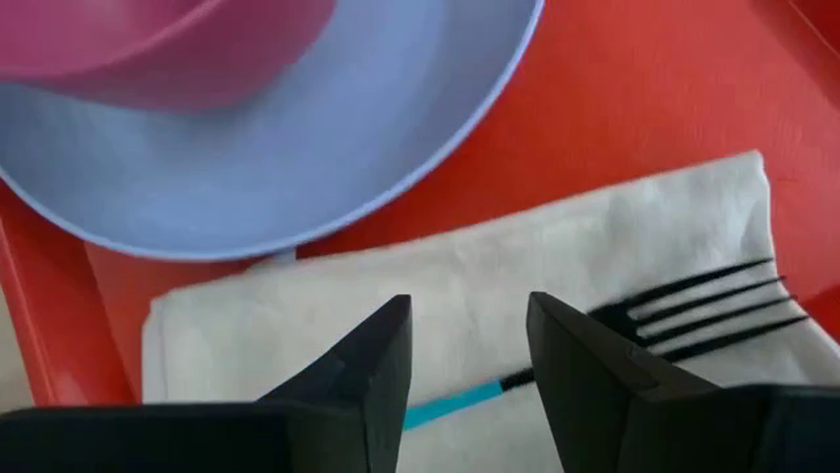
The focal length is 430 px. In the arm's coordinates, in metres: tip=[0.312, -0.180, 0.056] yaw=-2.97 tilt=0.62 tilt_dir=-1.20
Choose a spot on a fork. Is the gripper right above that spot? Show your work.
Fork: at (610, 314)
Going straight down, the gripper lands at: (474, 319)
Offset right in the image ≈ 0.049 m
Offset up in the image ≈ 0.002 m
Image right, in the arm's axes = (cos(yaw), sin(yaw)) = (cos(-2.97), sin(-2.97)) = (-0.985, -0.171)
Image up, in the arm's axes = (-sin(yaw), cos(yaw)) = (0.171, -0.985)
Move = offset right × image right + offset up × image up = 0.049 × (-0.985, -0.171) + 0.002 × (0.171, -0.985) = (-0.048, -0.010) m
Target = tip + move = (0.312, -0.180) + (-0.048, -0.010) = (0.264, -0.190) m
Length of the move = √((-0.048)² + (-0.010)²) = 0.049 m
Lined up (within 0.02 m)? 0.049 ≥ 0.02, so no
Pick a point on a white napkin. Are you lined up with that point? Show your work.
White napkin: at (651, 230)
Going straight down, the gripper lands at: (474, 319)
Offset right in the image ≈ 0.065 m
Offset up in the image ≈ 0.031 m
Image right, in the arm's axes = (cos(yaw), sin(yaw)) = (cos(-2.97), sin(-2.97)) = (-0.985, -0.171)
Image up, in the arm's axes = (-sin(yaw), cos(yaw)) = (0.171, -0.985)
Move = offset right × image right + offset up × image up = 0.065 × (-0.985, -0.171) + 0.031 × (0.171, -0.985) = (-0.059, -0.042) m
Target = tip + move = (0.312, -0.180) + (-0.059, -0.042) = (0.253, -0.222) m
Length of the move = √((-0.059)² + (-0.042)²) = 0.072 m
Lined up (within 0.02 m)? 0.072 ≥ 0.02, so no
